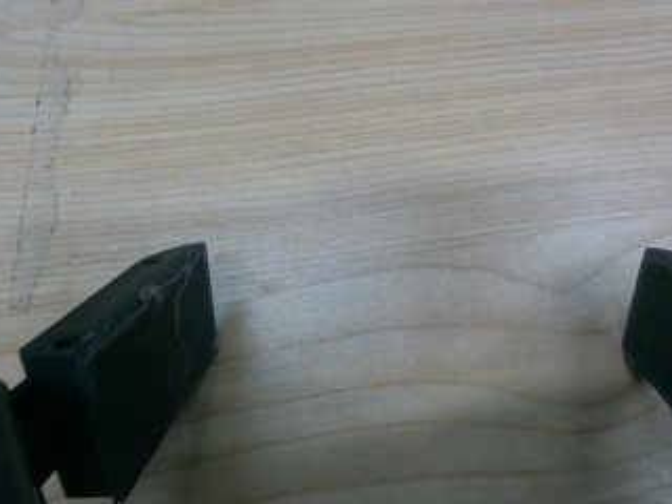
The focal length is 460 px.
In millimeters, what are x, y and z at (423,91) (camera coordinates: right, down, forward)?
(25, -46, 129)

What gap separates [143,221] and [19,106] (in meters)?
0.057

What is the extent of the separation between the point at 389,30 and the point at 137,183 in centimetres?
8.7

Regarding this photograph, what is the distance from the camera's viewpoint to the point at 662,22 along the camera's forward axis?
0.134m

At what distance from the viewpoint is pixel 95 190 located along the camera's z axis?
122 mm

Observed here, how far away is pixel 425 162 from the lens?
0.387ft

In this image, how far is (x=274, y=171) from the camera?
0.395ft

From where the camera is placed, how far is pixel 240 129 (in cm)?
12.7

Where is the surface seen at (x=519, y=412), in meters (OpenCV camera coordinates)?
(0.038, 0.033, 0.090)

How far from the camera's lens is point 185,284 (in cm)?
8.1

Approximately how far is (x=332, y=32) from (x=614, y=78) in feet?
0.279

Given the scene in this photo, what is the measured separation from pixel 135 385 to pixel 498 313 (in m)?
0.072

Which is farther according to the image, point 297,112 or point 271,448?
point 297,112

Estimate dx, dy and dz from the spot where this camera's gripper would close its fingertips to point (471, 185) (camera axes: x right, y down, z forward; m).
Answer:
(0.014, -0.024, 0.002)

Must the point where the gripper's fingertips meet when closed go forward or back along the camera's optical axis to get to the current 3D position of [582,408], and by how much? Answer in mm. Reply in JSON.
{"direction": "back", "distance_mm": 23}

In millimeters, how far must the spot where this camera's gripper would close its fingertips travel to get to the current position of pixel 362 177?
30

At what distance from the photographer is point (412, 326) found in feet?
0.326

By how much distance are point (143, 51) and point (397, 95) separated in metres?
0.079

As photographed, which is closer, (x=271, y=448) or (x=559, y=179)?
(x=271, y=448)

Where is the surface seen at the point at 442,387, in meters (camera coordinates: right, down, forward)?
(0.022, 0.028, 0.093)

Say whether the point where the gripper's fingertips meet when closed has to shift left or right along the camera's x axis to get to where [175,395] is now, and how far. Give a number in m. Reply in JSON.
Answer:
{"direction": "left", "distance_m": 0.047}

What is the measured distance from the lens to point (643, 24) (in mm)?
134

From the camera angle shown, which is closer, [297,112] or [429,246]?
[429,246]

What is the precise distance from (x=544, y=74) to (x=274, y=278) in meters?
0.097

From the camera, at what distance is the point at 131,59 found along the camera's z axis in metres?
0.142
